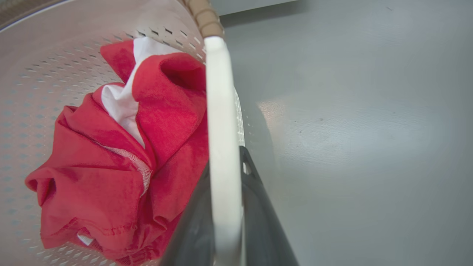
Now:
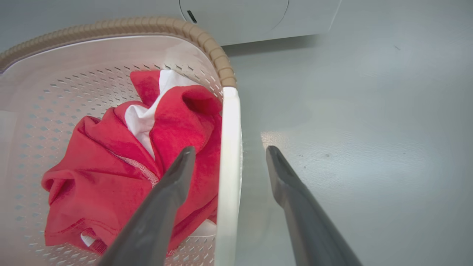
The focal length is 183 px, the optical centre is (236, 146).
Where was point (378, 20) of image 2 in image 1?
out of view
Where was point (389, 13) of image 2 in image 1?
out of view
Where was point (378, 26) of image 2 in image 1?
out of view
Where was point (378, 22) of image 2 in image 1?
out of view
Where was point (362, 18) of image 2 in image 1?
out of view
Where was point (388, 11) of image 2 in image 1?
out of view
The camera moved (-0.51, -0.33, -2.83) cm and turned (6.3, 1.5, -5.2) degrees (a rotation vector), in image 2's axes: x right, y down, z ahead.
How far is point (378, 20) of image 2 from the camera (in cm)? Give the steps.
Same point in image 1: out of view, so can't triangulate
Depth by eye ≈ 26.7 cm
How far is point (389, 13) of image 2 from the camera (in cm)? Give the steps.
Same point in image 1: out of view, so can't triangulate
Depth by eye ≈ 26.4 cm
